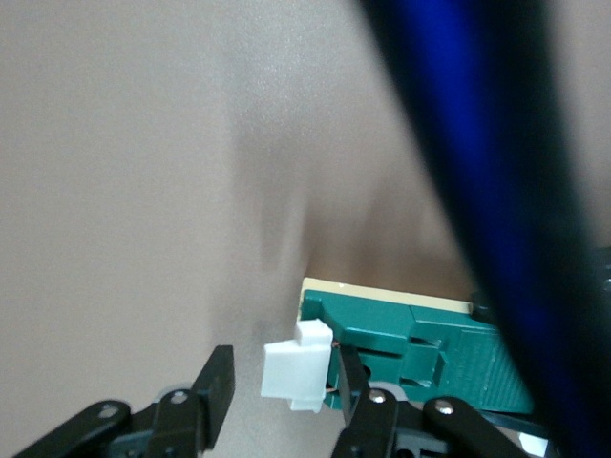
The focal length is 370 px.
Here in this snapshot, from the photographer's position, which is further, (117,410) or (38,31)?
(38,31)

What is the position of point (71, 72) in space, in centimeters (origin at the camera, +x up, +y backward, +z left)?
(7.7, -17.8, 11.5)

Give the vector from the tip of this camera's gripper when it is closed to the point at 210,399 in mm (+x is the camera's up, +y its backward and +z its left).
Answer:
(2, 39, 22)

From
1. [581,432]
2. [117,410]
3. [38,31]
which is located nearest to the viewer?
[117,410]

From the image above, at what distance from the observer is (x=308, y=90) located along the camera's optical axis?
0.174 m

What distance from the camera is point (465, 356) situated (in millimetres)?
168

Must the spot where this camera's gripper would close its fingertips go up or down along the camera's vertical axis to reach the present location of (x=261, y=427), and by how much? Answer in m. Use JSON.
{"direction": "down", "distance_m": 0.059}

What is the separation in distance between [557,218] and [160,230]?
202mm

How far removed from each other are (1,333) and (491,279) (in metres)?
0.278

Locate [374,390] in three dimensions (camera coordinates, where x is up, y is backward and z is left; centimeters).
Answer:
(-5.0, -11.5, -2.1)

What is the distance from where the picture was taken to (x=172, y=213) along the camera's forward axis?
0.192 m

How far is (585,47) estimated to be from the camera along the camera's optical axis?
0.538 feet

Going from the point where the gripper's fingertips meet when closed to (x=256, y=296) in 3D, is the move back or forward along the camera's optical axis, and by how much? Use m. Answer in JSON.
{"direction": "forward", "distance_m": 0.037}

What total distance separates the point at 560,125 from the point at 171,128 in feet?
0.612

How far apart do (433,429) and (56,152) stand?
20.8 centimetres

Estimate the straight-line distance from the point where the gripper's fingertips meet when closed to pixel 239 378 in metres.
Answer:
0.063

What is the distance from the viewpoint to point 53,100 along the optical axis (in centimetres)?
18.2

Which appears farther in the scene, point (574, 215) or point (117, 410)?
point (574, 215)

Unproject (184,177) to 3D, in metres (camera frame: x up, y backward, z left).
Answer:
(0.027, -0.187, 0.063)

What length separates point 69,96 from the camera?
0.181 m

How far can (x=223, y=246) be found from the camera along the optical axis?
19.5 centimetres

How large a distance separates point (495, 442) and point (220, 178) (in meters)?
0.154

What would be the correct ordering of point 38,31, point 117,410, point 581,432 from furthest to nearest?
point 581,432 → point 38,31 → point 117,410

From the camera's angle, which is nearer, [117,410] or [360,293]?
[117,410]

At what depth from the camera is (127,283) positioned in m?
0.203

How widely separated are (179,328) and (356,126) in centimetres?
14.5

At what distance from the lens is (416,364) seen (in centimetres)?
16.8
